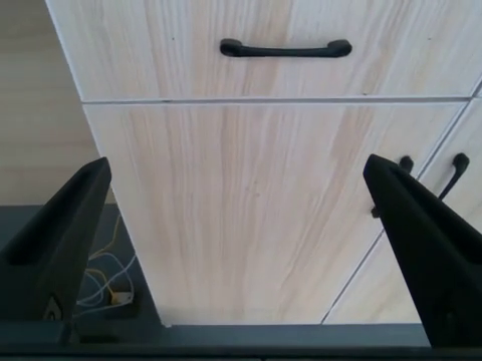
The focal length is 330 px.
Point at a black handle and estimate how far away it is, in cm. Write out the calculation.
Location: (338, 49)
Edges: (220, 48), (351, 48)
Span in pixels = 351 - 220 = 131 px
True span: about 13.9 cm
Depth = focal length * true span / span in pixels = 330 * 13.9 / 131 = 35.0 cm
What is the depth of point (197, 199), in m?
0.556
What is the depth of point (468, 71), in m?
0.395
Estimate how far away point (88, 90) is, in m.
0.379
